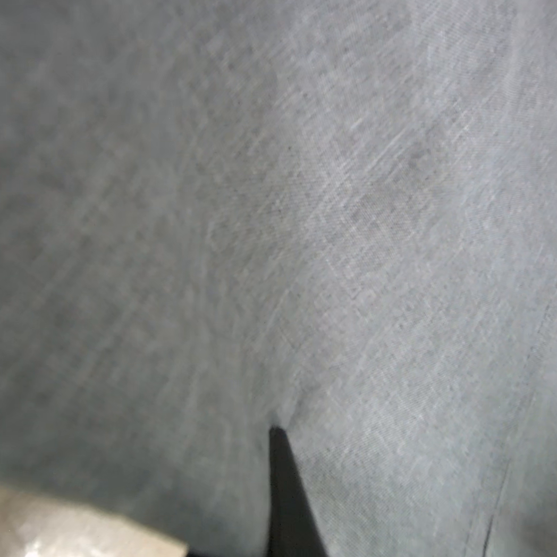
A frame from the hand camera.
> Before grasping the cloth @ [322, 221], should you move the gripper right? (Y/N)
Y
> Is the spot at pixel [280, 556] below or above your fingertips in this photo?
below
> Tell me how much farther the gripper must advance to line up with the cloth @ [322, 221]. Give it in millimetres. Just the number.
31
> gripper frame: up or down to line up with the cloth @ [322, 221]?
up
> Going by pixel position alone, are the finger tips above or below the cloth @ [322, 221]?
below
